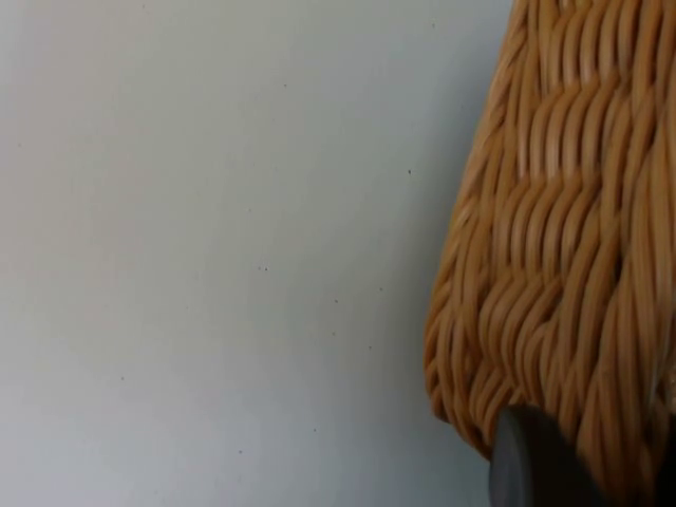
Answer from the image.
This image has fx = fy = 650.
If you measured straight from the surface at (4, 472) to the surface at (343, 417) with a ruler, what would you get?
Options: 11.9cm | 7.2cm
11.9cm
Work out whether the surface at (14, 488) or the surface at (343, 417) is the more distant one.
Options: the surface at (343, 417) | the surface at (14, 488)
the surface at (343, 417)
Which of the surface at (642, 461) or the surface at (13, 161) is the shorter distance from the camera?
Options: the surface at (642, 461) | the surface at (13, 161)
the surface at (642, 461)
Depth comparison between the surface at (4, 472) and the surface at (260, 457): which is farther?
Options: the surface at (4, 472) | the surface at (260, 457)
the surface at (260, 457)
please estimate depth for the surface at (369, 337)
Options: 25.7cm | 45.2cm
25.7cm
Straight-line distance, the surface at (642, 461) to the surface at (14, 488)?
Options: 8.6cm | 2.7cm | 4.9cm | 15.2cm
15.2cm
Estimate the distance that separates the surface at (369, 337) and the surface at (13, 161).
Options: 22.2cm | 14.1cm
14.1cm
